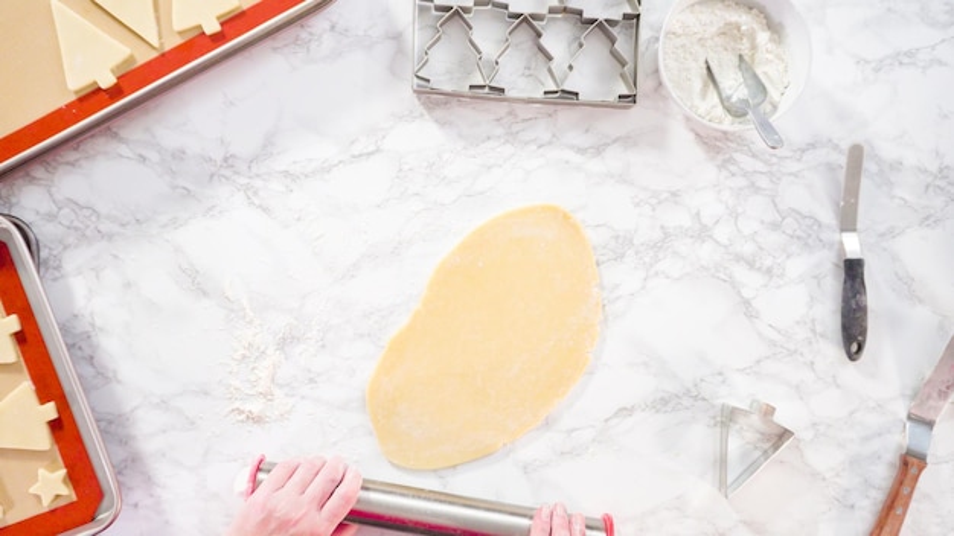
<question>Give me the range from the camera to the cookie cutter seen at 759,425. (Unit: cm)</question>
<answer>Its depth is about 132.4 cm.</answer>
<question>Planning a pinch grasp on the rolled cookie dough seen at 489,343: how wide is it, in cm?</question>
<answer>The rolled cookie dough seen at 489,343: about 18.3 cm.</answer>
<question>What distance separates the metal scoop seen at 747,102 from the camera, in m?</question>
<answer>It's roughly 1.284 m from the lens.</answer>
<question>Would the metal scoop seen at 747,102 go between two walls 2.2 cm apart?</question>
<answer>No.</answer>
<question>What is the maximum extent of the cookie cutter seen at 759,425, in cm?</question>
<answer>It comes to about 10.8 cm.</answer>
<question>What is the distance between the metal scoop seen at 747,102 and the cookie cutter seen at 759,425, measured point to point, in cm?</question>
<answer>It comes to 34.5 cm.</answer>
